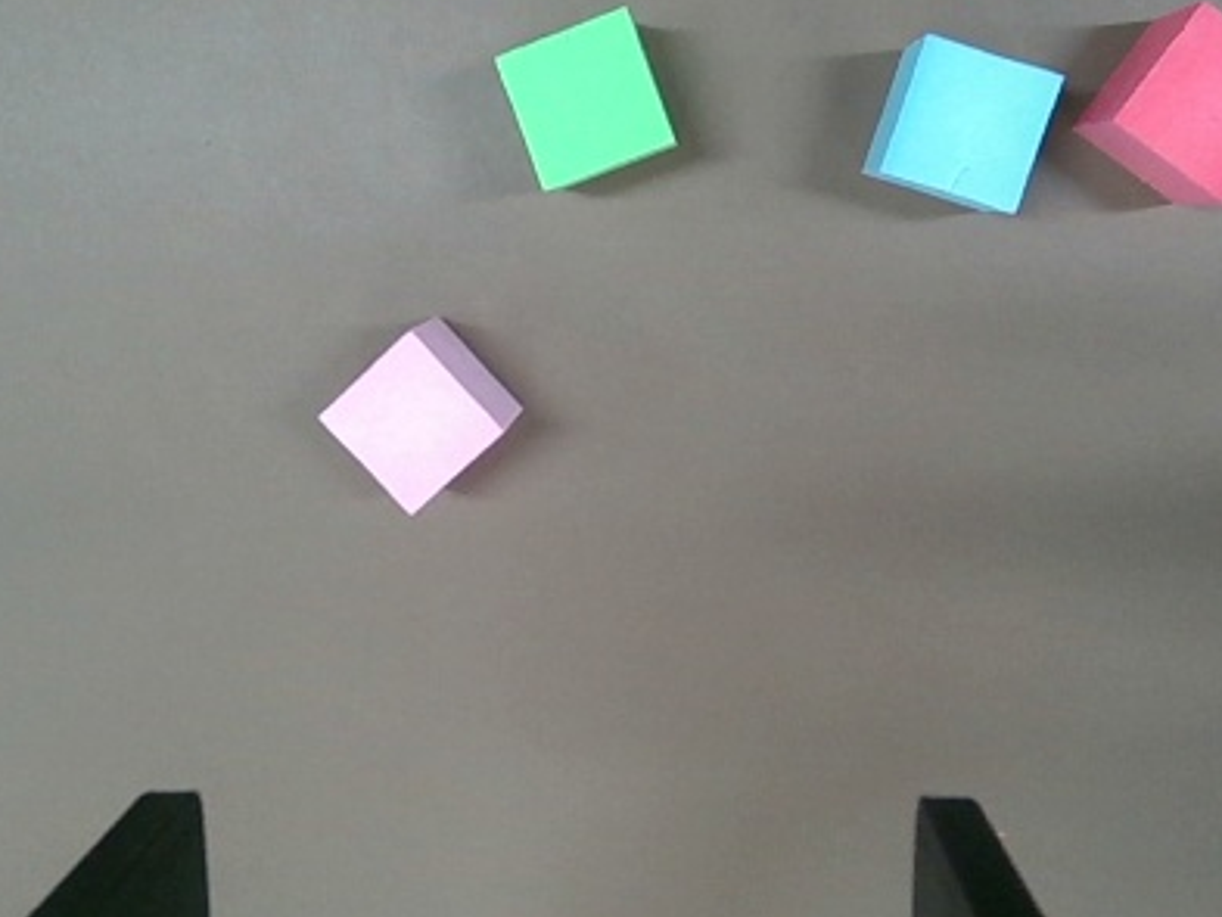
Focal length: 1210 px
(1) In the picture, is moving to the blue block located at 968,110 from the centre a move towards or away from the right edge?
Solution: Towards.
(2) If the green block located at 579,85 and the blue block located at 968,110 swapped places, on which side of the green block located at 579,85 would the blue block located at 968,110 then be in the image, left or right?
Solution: Left.
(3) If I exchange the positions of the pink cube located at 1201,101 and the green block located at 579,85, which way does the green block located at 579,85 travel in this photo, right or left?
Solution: Right.
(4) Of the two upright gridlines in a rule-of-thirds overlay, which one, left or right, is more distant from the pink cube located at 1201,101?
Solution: Left.
